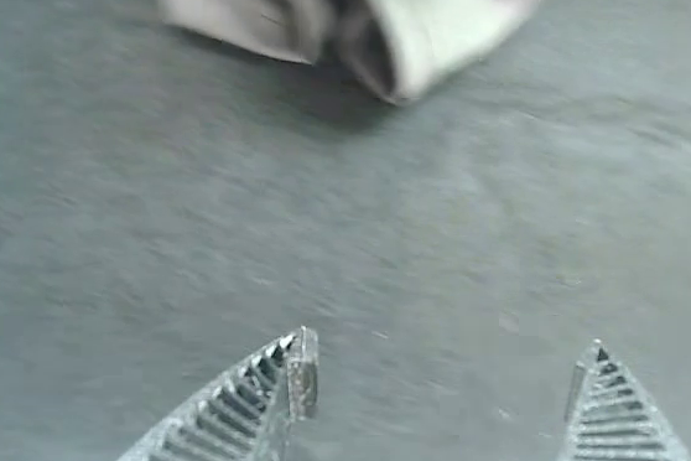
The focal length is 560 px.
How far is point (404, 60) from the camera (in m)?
0.174
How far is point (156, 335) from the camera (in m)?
0.148
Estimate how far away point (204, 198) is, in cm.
15.9
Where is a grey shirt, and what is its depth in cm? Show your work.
Position in the image: (352, 10)
Opposite edges: (192, 31), (514, 31)
Size in the image = 514 - 192 = 322 px
True size ≈ 11.2 cm
Depth = focal length × true size / size in the image = 560 × 11.2 / 322 = 19.5 cm
